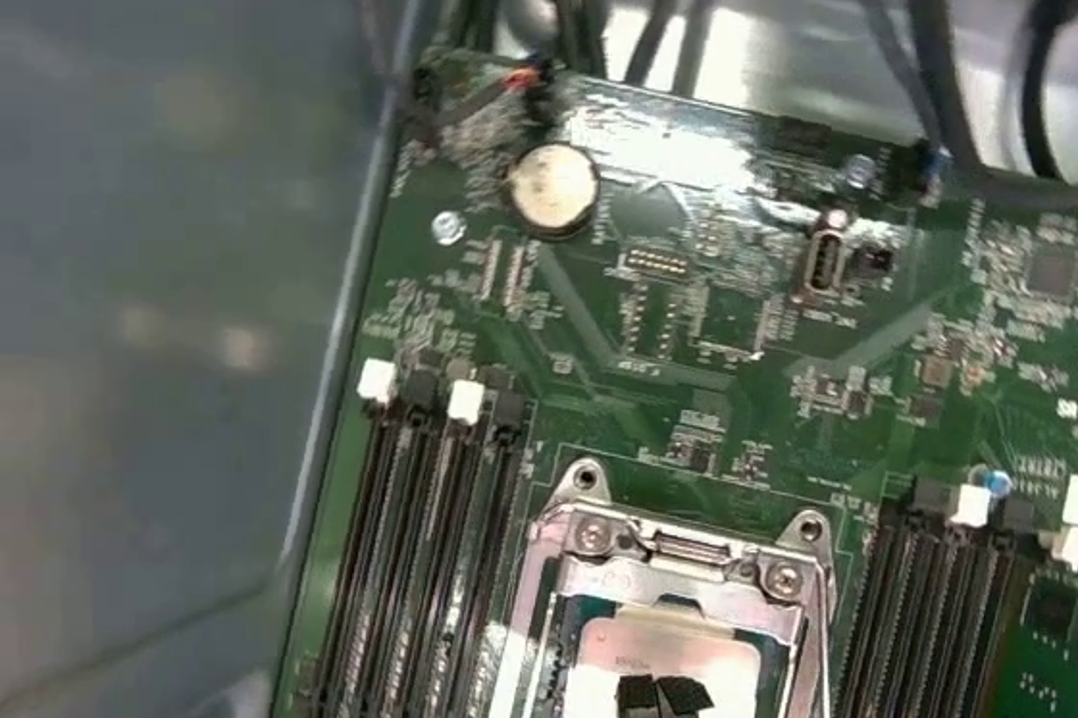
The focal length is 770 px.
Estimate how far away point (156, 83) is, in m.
0.101
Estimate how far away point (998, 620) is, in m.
0.180
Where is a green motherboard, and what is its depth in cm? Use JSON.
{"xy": [772, 333], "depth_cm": 18.6}
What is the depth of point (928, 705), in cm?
18.3
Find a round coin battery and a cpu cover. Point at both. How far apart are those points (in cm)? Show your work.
Round coin battery: pixel (553, 189), depth ≈ 18.0 cm
Cpu cover: pixel (672, 547), depth ≈ 18.1 cm
Offset in the image plane ≈ 8.9 cm
Depth offset = 18.1 - 18.0 = 0.1 cm
Distance = √(offset in the image plane² + depth offset²) = √(8.9² + 0.1²) = 8.9 cm
